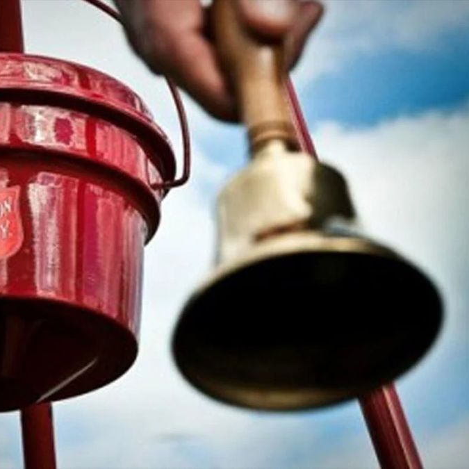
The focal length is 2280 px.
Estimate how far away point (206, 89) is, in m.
0.898
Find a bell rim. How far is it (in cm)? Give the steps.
Position in the image: (301, 248)
Opposite edges: (176, 363), (426, 275)
Apparent size = √((426 − 176)² + (363 − 275)²) = 265 px
True size ≈ 10.4 cm
Depth = focal length × true size / apparent size = 2280 × 10.4 / 265 = 89.5 cm
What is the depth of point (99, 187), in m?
1.541
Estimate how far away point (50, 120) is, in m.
1.521
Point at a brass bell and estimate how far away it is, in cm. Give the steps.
Position in the image: (300, 295)
Opposite edges: (258, 153), (330, 403)
Apparent size = √((330 − 258)² + (403 − 153)²) = 260 px
True size ≈ 10.4 cm
Depth = focal length × true size / apparent size = 2280 × 10.4 / 260 = 91.2 cm
